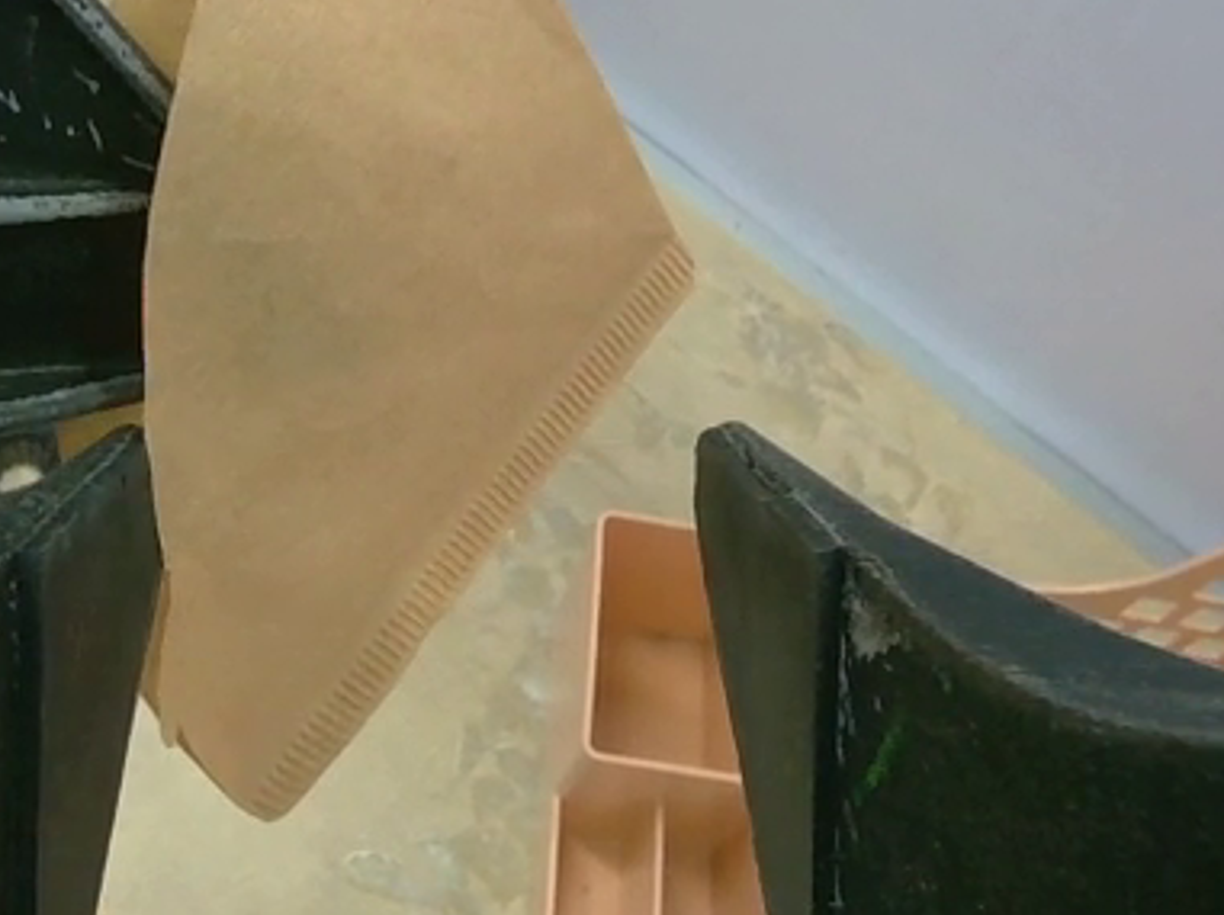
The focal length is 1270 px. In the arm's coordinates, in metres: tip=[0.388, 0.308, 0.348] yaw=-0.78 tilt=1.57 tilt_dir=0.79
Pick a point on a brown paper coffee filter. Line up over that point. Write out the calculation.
Brown paper coffee filter: pixel (412, 252)
Going straight down, the gripper lands at: (425, 470)
Gap right in the image ≈ -0.003 m
Gap up in the image ≈ 0.016 m
Image right, in the arm's axes = (cos(yaw), sin(yaw)) = (cos(-0.78), sin(-0.78)) = (0.711, -0.703)
Image up, in the arm's axes = (-sin(yaw), cos(yaw)) = (0.703, 0.711)
Move = gap right × image right + gap up × image up = -0.003 × (0.711, -0.703) + 0.016 × (0.703, 0.711) = (0.009, 0.013) m
New position = tip + move = (0.388, 0.308) + (0.009, 0.013) = (0.397, 0.321) m
Distance to move = √(0.009² + 0.013²) = 0.016 m
Lined up before moving (within 0.02 m)? 0.016 < 0.02, so yes
